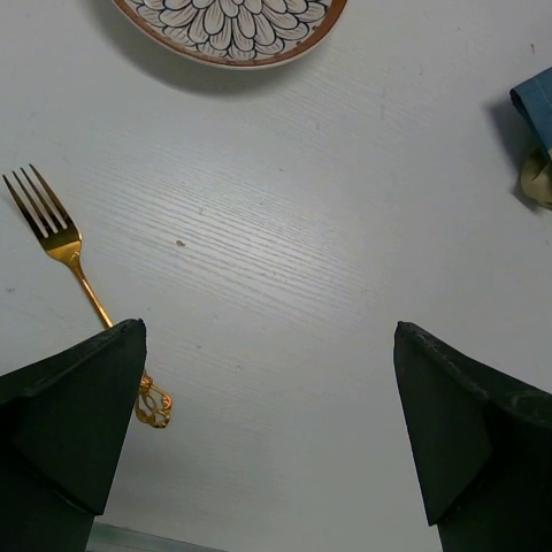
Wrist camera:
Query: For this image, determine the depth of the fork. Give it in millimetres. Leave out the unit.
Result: 319
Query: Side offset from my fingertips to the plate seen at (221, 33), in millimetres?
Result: left by 46
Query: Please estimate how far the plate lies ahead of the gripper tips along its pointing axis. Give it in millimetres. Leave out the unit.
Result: 293
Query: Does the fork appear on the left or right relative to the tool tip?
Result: left
